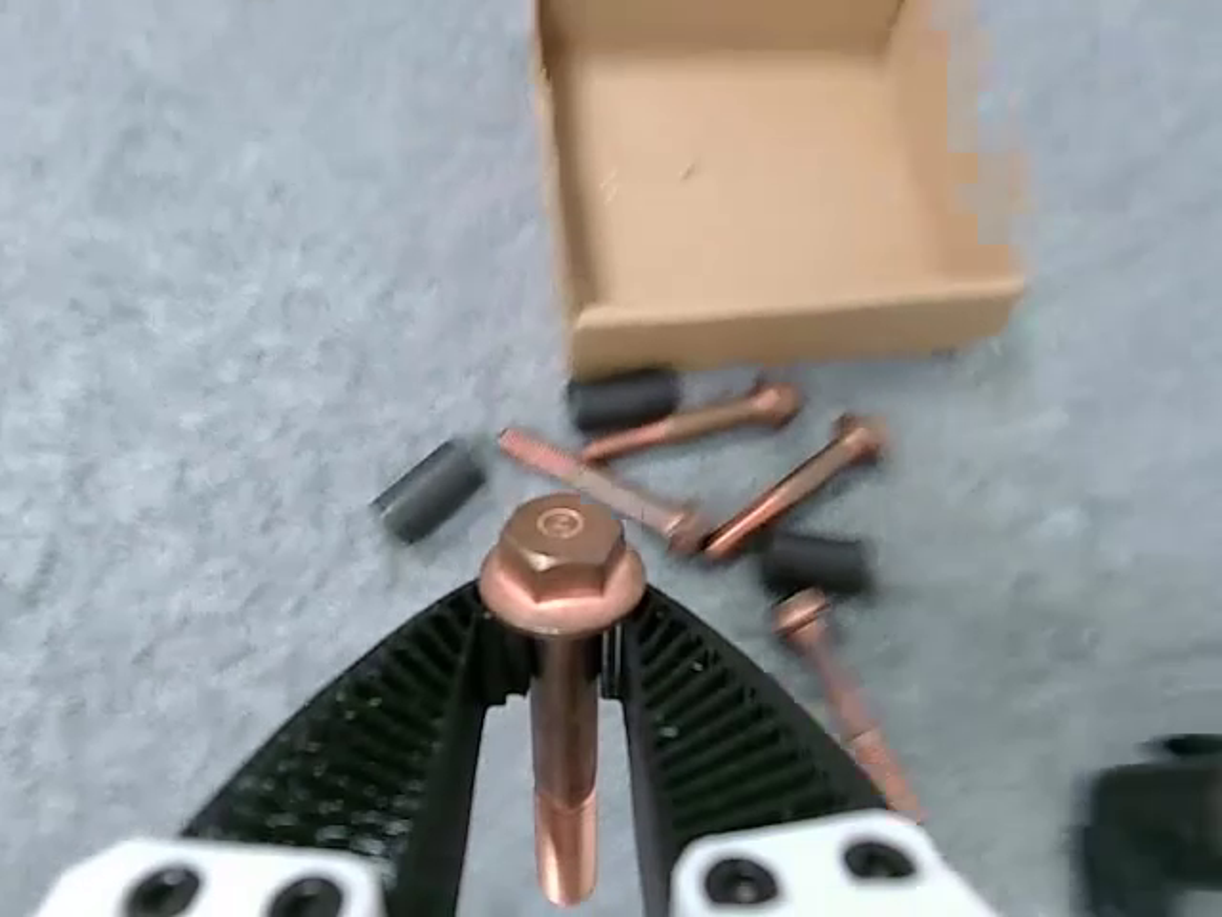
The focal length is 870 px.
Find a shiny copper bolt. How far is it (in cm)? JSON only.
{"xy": [770, 405], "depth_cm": 30.9}
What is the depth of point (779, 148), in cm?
37.2
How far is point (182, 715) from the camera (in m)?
0.28
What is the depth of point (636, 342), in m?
0.30
